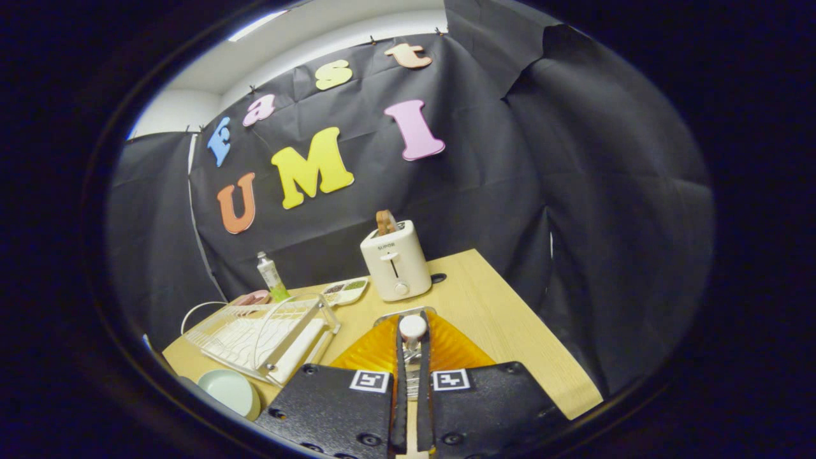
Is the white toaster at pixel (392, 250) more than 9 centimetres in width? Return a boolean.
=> True
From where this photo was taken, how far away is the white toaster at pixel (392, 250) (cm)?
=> The camera is 41.6 centimetres from the white toaster at pixel (392, 250).
